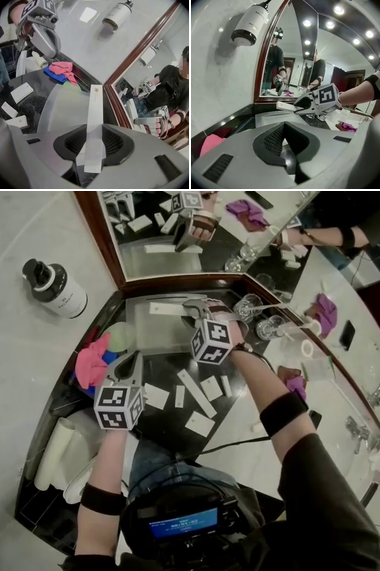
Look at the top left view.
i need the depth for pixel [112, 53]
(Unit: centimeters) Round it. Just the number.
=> 20
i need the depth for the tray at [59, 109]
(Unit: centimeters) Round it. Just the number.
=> 15
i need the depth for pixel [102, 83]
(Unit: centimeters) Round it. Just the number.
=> 28
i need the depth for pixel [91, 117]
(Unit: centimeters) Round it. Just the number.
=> 11
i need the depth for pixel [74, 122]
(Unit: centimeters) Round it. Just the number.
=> 15
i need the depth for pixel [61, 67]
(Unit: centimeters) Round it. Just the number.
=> 27
